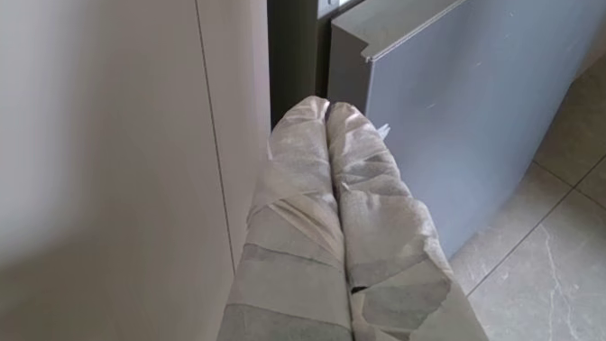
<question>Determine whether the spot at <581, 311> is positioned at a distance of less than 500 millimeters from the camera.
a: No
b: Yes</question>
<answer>a</answer>
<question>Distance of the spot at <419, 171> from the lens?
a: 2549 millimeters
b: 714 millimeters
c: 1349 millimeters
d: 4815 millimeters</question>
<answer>b</answer>
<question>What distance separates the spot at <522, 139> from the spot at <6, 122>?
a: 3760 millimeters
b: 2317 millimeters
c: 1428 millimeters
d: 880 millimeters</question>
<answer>d</answer>
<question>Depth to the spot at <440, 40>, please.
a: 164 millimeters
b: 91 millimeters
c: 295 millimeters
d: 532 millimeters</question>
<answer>d</answer>
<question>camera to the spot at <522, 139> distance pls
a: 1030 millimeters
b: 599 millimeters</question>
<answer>a</answer>
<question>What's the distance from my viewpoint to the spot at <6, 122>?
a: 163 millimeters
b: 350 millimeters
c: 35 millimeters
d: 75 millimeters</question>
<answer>b</answer>
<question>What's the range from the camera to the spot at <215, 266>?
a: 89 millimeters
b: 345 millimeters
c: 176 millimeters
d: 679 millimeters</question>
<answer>d</answer>
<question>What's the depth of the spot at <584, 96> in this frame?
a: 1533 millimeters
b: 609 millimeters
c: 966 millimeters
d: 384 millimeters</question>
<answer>a</answer>
